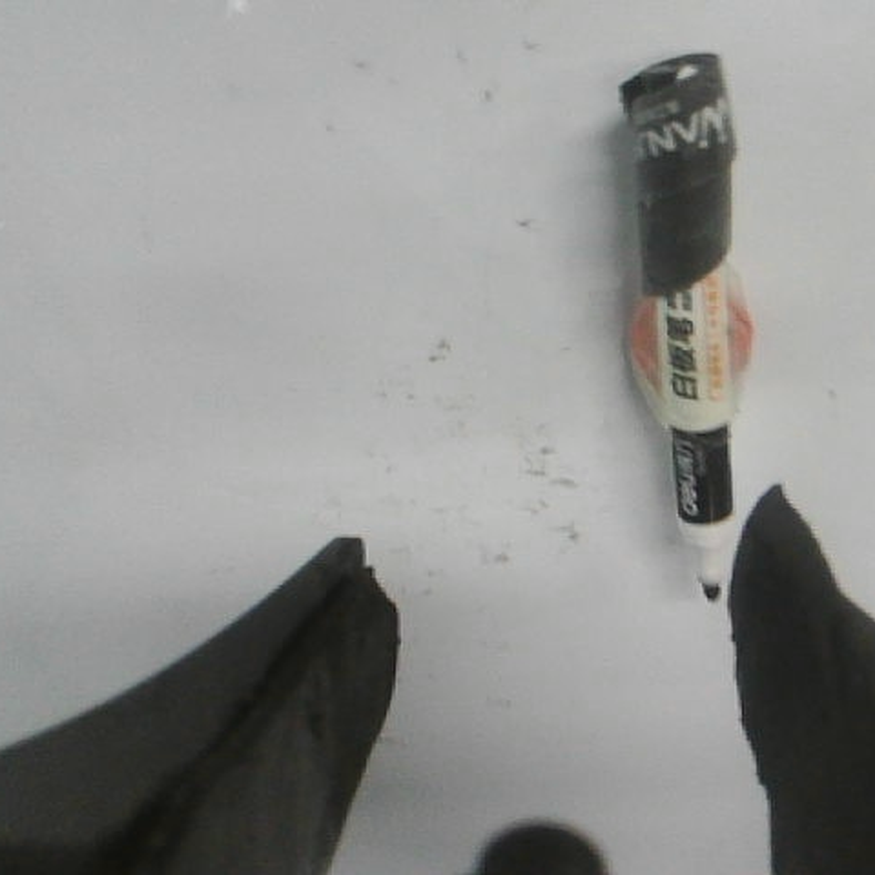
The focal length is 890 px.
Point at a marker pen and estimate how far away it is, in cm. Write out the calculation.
Location: (691, 332)
Opposite edges: (629, 329), (751, 325)
Size in pixels = √((751 - 629)² + (329 - 325)²) = 122 px
Physical size ≈ 2.9 cm
Depth = focal length × physical size / size in pixels = 890 × 2.9 / 122 = 21.2 cm
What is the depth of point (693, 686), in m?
0.275
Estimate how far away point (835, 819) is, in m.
0.088
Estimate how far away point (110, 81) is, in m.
0.206
